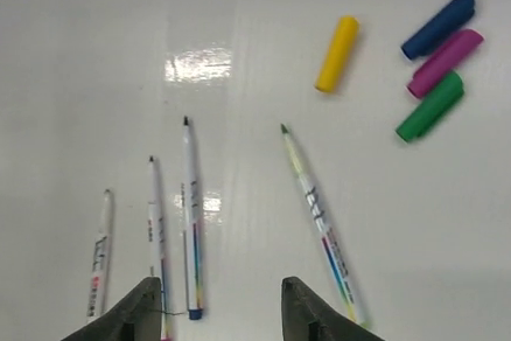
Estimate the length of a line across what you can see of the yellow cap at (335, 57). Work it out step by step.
Actual span ≈ 4.3 cm
Edge pixels: (323, 91), (352, 17)
Span in pixels = √((352 - 323)² + (91 - 17)²) = 79 px
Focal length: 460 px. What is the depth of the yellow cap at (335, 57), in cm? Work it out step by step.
Distance = focal length × actual span / span in pixels = 460 × 4.3 / 79 = 25.0 cm
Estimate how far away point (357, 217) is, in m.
0.270
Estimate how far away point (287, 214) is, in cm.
28.5
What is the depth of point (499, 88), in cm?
24.2
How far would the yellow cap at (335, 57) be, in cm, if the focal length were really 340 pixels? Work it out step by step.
Distance = focal length × actual span / span in pixels = 340 × 4.3 / 79 = 18.5 cm
